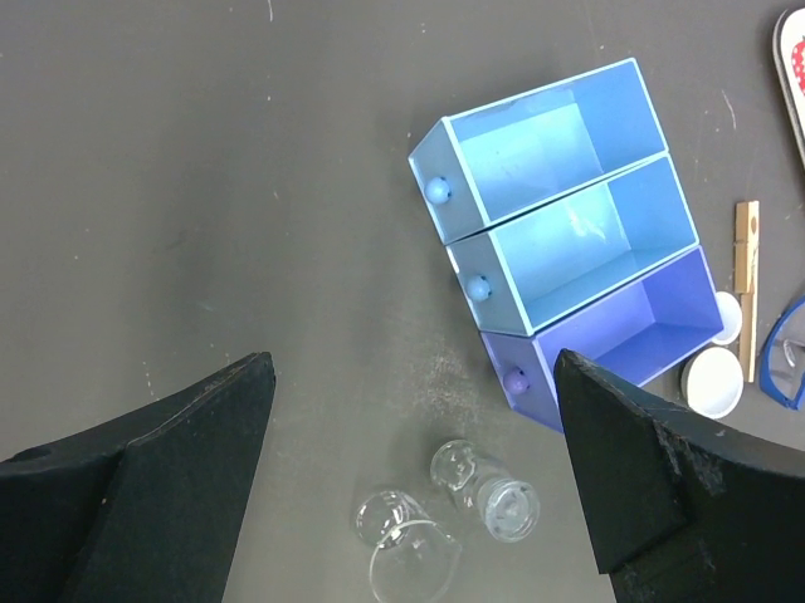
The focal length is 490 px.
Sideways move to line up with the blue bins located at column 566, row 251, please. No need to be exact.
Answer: 0.13 m to the right, approximately.
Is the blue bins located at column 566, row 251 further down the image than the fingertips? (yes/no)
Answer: No.
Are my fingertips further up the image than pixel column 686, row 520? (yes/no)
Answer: Yes.
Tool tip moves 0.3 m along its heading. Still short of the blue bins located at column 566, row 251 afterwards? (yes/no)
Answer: no
